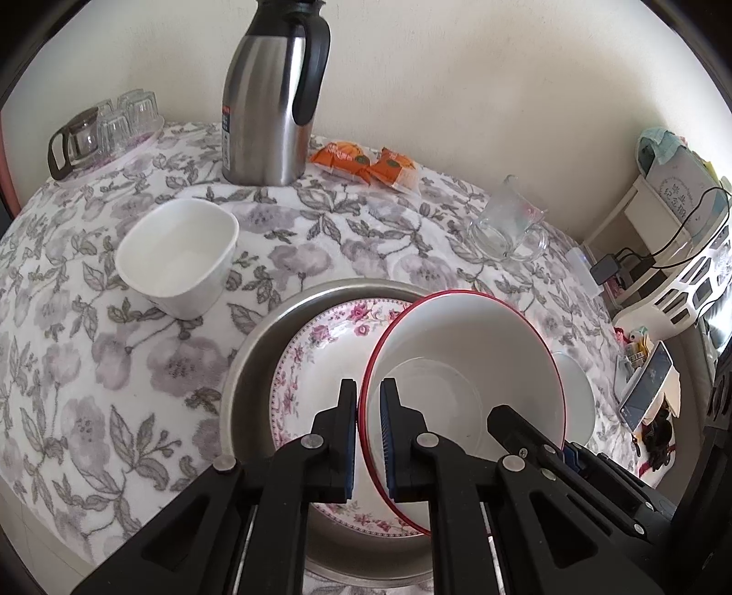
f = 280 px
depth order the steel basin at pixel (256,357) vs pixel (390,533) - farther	The steel basin at pixel (256,357).
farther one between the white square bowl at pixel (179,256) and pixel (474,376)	The white square bowl at pixel (179,256).
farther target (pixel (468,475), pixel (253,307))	Pixel (253,307).
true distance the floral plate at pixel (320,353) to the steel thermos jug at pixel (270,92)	11.4 inches.
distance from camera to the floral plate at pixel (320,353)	8.2 inches.
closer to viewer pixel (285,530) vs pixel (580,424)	Pixel (285,530).
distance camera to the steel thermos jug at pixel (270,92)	9.0 inches.
